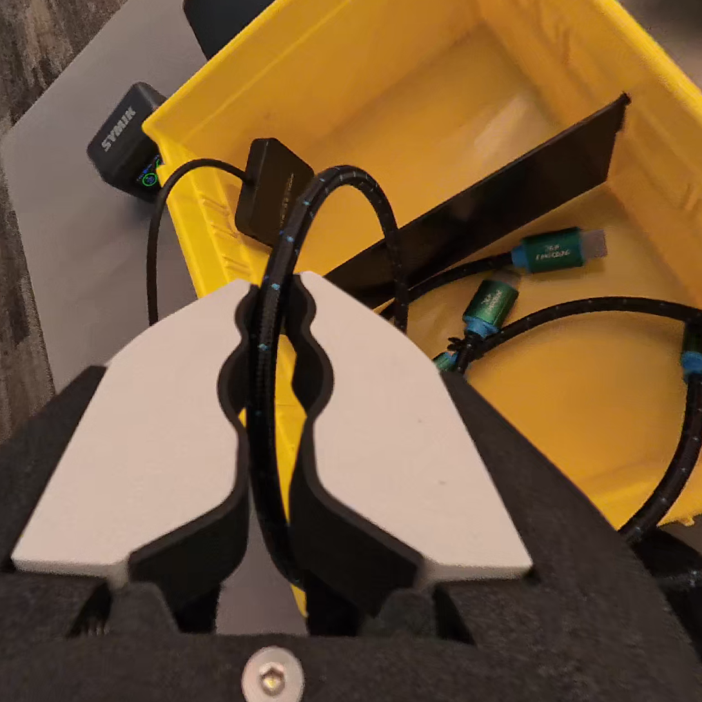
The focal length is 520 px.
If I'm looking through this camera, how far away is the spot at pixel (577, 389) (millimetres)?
approximately 283 millimetres

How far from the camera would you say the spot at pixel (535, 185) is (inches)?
approximately 10.1 inches

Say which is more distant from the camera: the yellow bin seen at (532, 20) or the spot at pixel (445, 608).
the yellow bin seen at (532, 20)

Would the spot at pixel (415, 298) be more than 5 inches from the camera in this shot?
yes

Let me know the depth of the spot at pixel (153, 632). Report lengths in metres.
approximately 0.055 metres

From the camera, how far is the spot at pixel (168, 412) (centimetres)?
approximately 8.2 centimetres

